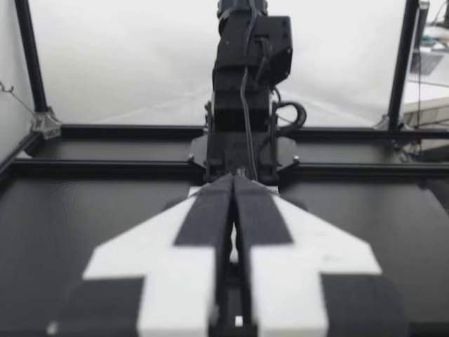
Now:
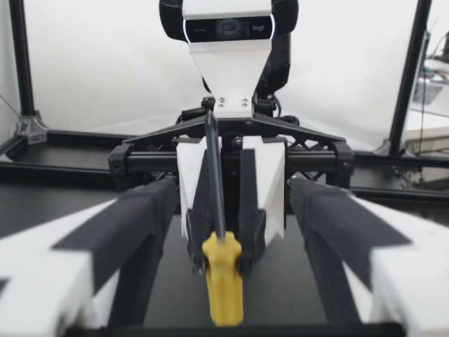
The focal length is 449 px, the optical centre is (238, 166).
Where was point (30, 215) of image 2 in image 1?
[53, 208]
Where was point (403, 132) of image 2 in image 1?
[401, 106]
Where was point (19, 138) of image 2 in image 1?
[35, 134]
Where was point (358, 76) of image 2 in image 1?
[355, 55]
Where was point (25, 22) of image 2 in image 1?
[32, 23]
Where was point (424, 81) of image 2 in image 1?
[425, 50]
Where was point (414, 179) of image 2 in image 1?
[414, 151]
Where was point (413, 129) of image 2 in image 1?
[411, 101]
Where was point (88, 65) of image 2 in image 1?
[94, 60]
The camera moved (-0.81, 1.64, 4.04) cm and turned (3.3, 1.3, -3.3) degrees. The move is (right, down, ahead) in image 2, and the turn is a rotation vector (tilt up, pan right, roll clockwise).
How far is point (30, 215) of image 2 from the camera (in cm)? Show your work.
Match in image 1: (53, 208)
Lens distortion: small
With the camera's turn undone = (53, 208) rotated by (-3.3, -1.3, 3.3) degrees = (37, 224)
Shift in y = 224 − 215 = 9 px, too small to triangulate
Estimated depth ≈ 61.8 cm
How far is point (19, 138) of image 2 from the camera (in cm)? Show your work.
Match in image 1: (35, 134)
Lens distortion: small
With the camera's turn undone = (35, 134) rotated by (-3.3, -1.3, 3.3) degrees = (25, 148)
Shift in y = 148 − 138 = 10 px
Pixels from centre = 148 − 166 = -18 px
Depth = (focal length × move down − pixels from centre × move ahead) / shift = (449 × 1.64 − (-18) × 4.04) / 10 = (736.36 − (-72.72)) / 10 = 809.08 / 10 = 80.9 cm
